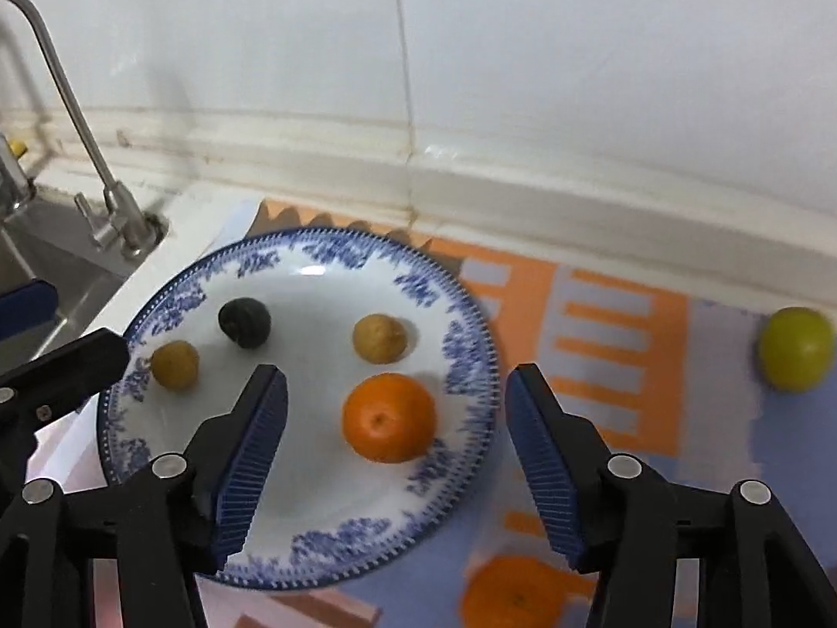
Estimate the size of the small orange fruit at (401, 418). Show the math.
Physical size ≈ 4.0 cm
Edges: (341, 418), (436, 418)
Size in pixels = 436 − 341 = 95 px
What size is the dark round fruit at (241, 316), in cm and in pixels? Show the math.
Physical size ≈ 3.0 cm
Edges: (227, 302), (265, 340)
Size in pixels = √((265 − 227)² + (340 − 302)²) = 54 px
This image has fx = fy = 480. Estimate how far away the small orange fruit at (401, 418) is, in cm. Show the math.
Depth = focal length × physical size / size in pixels = 480 × 4.0 / 95 = 20.2 cm
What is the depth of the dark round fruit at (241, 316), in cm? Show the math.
Depth = focal length × physical size / size in pixels = 480 × 3.0 / 54 = 26.7 cm
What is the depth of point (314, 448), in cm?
21.3
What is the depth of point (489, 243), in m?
0.305
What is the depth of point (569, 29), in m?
0.218
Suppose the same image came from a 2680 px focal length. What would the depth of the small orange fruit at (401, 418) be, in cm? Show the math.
Depth = focal length × physical size / size in pixels = 2680 × 4.0 / 95 = 112.8 cm
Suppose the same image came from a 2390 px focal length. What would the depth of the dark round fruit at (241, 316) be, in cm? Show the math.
Depth = focal length × physical size / size in pixels = 2390 × 3.0 / 54 = 132.8 cm
